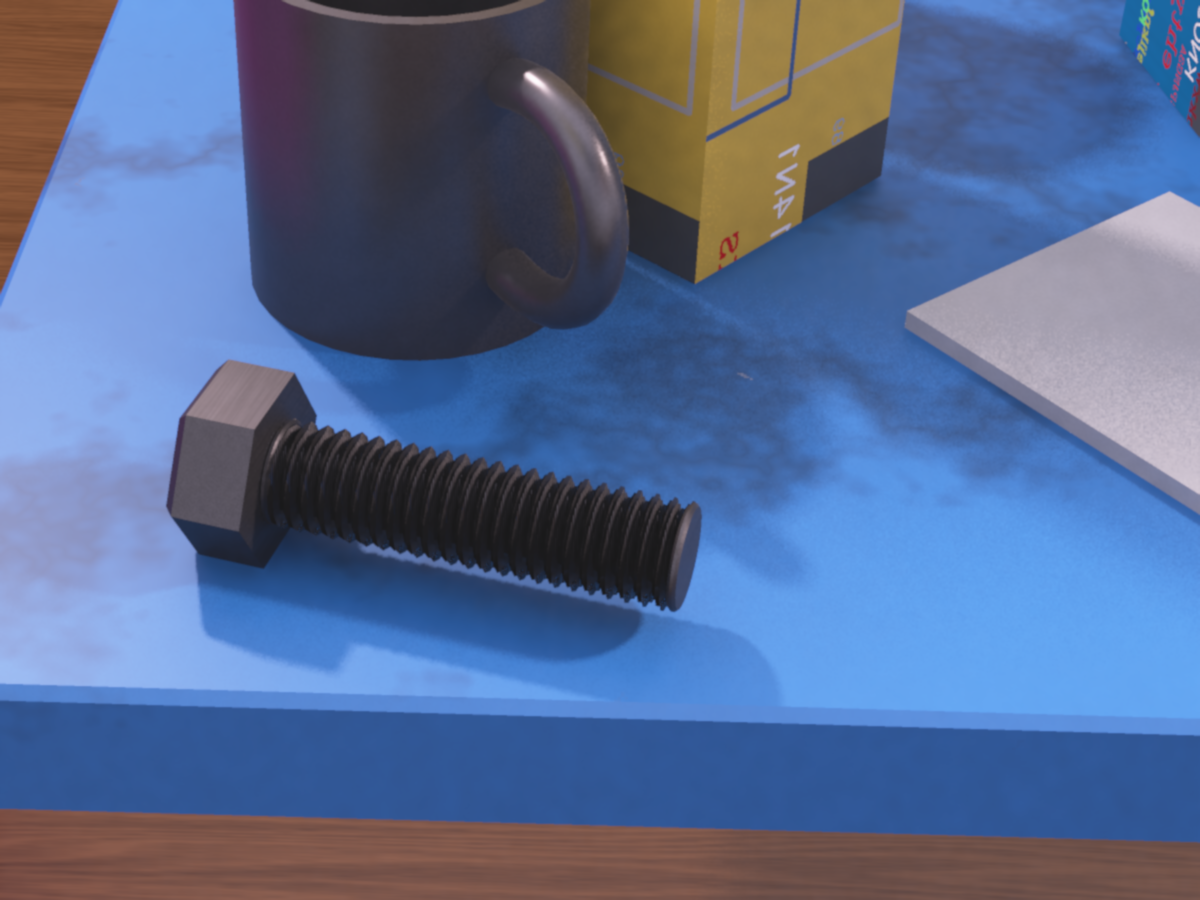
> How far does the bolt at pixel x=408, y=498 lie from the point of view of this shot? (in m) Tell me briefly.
Roughly 0.380 m.
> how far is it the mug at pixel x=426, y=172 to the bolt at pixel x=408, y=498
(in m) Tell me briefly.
Approximately 0.076 m.
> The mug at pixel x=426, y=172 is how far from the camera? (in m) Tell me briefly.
0.424 m.
